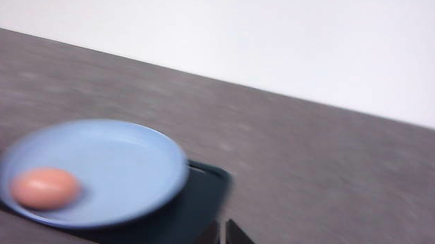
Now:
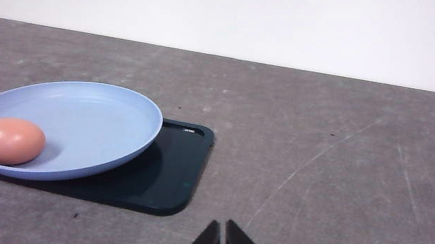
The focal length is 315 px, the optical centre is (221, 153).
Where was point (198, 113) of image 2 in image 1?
[218, 152]
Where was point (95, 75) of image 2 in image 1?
[124, 106]
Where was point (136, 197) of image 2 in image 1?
out of view
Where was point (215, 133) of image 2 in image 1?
[233, 177]
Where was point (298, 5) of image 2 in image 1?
[320, 43]
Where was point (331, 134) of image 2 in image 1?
[344, 180]
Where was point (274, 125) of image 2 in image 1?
[289, 168]
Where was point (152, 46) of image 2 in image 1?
[177, 73]
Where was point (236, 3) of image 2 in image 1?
[260, 38]
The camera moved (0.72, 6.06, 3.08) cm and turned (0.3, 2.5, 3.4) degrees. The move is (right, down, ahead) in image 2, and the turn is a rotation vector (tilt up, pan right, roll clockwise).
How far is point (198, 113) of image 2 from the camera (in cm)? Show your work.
Match in image 1: (218, 152)
Lens distortion: small
With the camera's turn undone = (218, 152) rotated by (-0.3, -2.5, -3.4) degrees = (204, 154)
Parallax in y = 154 - 113 = 41 px
Pixels from centre = 154 - 153 = 1 px
Depth = (focal length × move down - pixels from centre × move ahead) / parallax = (315 × 6.06 - 1 × 3.08) / 41 = (1908.9 - 3.08) / 41 = 1905.82 / 41 = 46.5 cm
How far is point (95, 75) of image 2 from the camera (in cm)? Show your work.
Match in image 1: (124, 106)
Lens distortion: small
With the camera's turn undone = (124, 106) rotated by (-0.3, -2.5, -3.4) degrees = (106, 113)
Parallax in y = 113 - 75 = 38 px
Pixels from centre = 113 - 153 = -40 px
Depth = (focal length × move down - pixels from centre × move ahead) / parallax = (315 × 6.06 - (-40) × 3.08) / 38 = (1908.9 - (-123.2)) / 38 = 2032.1 / 38 = 53.5 cm
